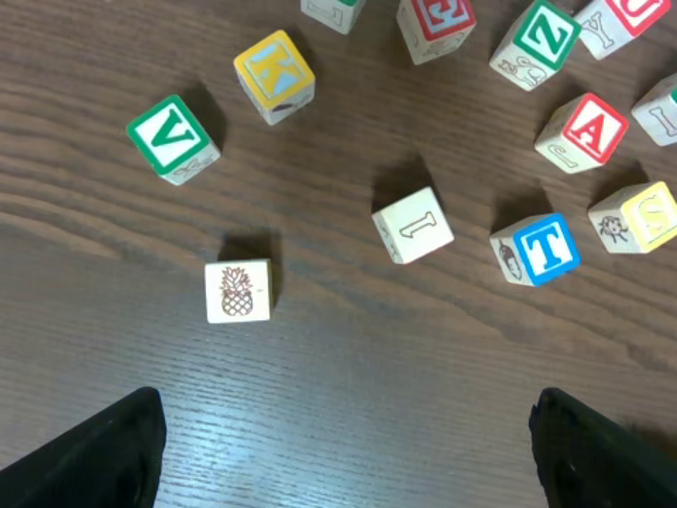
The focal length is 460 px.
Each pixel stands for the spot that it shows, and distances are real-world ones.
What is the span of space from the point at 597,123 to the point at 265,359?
219mm

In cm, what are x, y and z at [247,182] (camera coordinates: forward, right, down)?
(25.3, -5.0, -3.9)

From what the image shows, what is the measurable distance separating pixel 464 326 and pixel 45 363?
232 millimetres

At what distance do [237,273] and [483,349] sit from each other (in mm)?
147

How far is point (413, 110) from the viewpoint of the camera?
261 millimetres

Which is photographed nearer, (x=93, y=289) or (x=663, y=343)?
(x=93, y=289)

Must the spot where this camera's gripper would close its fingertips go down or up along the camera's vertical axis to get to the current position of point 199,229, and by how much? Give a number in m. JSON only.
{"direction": "up", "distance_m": 0.047}

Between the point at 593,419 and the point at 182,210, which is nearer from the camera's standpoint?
the point at 593,419

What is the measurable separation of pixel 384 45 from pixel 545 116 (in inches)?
4.06

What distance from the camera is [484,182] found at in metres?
0.265

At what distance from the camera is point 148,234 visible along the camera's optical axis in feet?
0.818

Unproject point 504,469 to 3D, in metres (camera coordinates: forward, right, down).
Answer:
(0.267, 0.098, 0.127)

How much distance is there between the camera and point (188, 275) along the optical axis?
251 mm

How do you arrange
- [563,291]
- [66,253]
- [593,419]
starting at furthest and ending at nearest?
1. [563,291]
2. [66,253]
3. [593,419]

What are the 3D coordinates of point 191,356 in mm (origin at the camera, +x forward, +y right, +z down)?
(252, -81, 56)

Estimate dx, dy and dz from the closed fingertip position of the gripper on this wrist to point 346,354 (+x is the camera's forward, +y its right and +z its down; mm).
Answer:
(164, 4, 23)

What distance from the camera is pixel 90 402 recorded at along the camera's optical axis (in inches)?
9.75

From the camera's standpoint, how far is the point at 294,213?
0.256 metres

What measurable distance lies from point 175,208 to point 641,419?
0.302 metres

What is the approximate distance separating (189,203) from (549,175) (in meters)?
0.207

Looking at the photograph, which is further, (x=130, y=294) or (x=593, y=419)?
(x=130, y=294)

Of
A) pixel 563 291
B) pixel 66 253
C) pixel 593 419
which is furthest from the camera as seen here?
pixel 563 291

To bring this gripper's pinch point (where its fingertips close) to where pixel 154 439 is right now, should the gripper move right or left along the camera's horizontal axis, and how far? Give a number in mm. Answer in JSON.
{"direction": "left", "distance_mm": 38}

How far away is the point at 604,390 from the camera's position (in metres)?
0.272

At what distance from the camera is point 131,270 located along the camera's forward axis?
24.9 cm

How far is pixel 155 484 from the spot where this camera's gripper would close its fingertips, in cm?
4.2

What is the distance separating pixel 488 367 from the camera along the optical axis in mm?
266
